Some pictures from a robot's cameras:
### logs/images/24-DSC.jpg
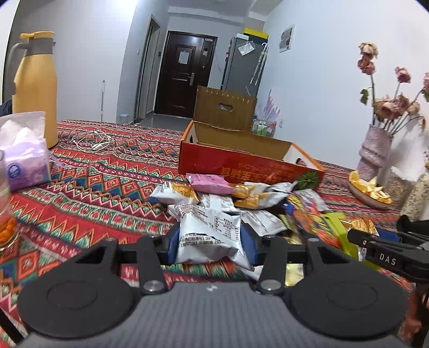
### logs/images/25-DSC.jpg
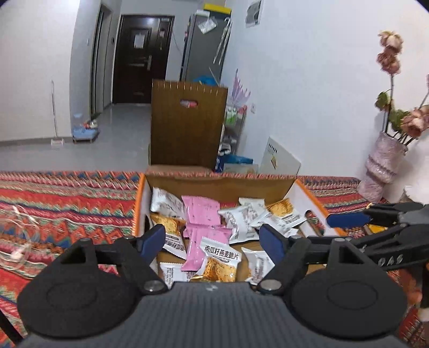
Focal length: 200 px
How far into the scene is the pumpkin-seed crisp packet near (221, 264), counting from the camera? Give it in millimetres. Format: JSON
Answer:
{"result_mm": 248}
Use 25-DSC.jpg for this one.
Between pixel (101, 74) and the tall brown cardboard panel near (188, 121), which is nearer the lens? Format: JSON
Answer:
{"result": "tall brown cardboard panel near (188, 121)"}
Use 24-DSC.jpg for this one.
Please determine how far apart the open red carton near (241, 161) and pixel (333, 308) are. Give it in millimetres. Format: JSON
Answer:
{"result_mm": 359}
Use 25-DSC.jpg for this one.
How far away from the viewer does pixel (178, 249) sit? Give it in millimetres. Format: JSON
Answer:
{"result_mm": 280}
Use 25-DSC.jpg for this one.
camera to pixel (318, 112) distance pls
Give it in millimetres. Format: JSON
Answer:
{"result_mm": 973}
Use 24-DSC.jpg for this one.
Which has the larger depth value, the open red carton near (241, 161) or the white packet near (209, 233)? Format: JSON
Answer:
{"result": "open red carton"}
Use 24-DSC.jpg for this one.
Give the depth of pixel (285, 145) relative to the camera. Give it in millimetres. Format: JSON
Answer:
{"result_mm": 611}
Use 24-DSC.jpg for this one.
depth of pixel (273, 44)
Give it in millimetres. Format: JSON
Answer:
{"result_mm": 2302}
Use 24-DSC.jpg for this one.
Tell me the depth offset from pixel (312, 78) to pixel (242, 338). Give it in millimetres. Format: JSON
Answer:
{"result_mm": -1321}
